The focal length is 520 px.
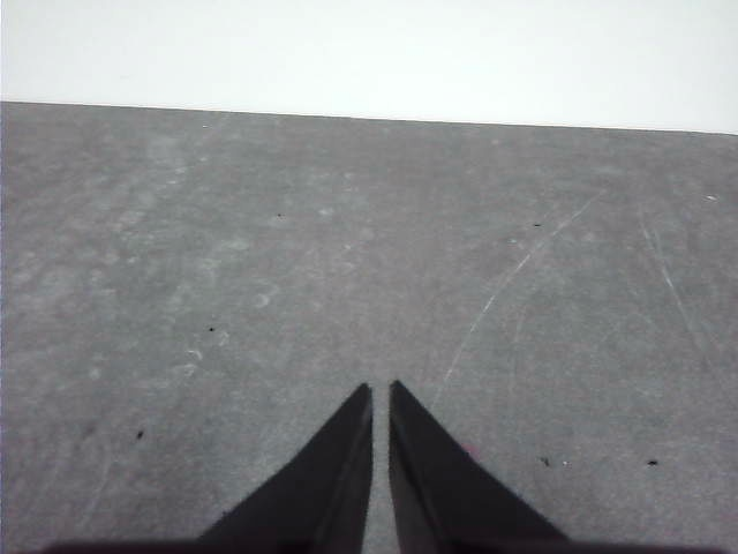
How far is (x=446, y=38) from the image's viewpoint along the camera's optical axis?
67.8 centimetres

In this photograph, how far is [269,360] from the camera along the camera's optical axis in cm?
31.2

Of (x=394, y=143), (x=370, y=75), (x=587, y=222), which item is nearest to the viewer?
(x=587, y=222)

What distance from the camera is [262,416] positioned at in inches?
10.88

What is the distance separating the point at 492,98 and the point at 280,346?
53.5 cm

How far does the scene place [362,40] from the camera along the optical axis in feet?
2.246

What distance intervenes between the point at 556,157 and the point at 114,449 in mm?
557

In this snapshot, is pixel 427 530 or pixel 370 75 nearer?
pixel 427 530

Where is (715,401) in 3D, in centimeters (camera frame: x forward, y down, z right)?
(29.8, 7.2, 19.2)

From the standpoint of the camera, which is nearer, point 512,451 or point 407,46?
point 512,451

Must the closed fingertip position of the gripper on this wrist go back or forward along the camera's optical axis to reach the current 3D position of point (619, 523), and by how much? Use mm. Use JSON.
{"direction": "forward", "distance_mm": 110}

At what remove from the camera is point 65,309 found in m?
0.344

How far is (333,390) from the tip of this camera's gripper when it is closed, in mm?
176

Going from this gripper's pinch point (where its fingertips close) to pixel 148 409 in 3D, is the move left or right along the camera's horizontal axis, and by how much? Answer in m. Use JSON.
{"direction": "left", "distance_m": 0.123}

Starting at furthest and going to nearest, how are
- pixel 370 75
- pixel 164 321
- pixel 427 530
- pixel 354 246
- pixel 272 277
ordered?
1. pixel 370 75
2. pixel 354 246
3. pixel 272 277
4. pixel 164 321
5. pixel 427 530

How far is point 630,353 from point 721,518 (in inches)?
4.41

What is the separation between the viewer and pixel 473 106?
724 mm

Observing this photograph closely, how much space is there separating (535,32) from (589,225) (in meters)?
0.326

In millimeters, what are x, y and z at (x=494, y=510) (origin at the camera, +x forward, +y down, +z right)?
(72, 32, 16)

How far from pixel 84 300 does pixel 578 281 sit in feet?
1.164

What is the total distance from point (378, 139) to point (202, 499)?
51.5 cm

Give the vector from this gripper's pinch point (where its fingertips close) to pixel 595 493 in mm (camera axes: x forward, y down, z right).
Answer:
(122, 73, 101)

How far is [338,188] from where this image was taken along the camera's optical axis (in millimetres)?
529

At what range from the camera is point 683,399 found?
298 millimetres

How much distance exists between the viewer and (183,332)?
0.330 meters

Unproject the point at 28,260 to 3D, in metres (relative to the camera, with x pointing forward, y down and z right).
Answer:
(0.393, -0.011, -0.264)
